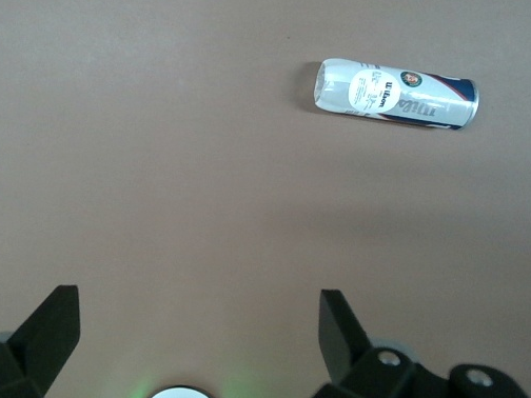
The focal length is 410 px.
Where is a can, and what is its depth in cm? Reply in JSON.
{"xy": [352, 87], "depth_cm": 55.3}
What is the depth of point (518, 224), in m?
0.651
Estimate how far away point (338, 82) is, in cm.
55.4
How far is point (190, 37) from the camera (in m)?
0.621
